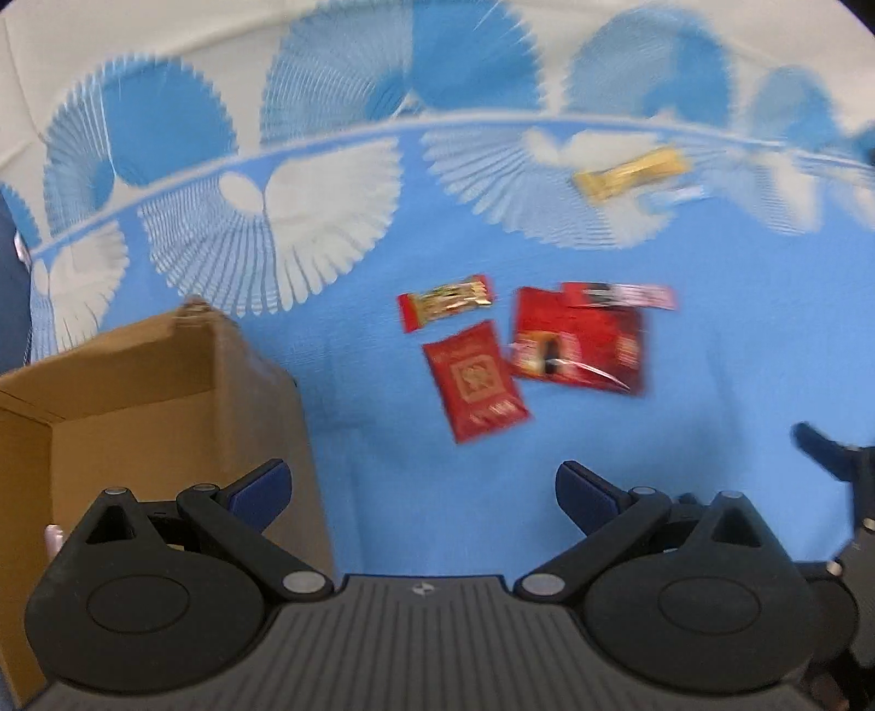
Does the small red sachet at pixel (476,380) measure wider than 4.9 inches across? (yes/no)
no

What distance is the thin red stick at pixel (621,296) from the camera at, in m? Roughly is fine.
The depth is 0.30 metres.

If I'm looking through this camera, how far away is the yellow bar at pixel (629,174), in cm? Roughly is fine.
Approximately 31 centimetres.

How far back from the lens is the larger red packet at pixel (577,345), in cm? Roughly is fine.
I'd estimate 29 centimetres.

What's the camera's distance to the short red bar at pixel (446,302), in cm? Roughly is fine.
It's about 31 centimetres away.

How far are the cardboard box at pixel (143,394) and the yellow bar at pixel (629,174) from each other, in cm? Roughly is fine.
approx 45 centimetres

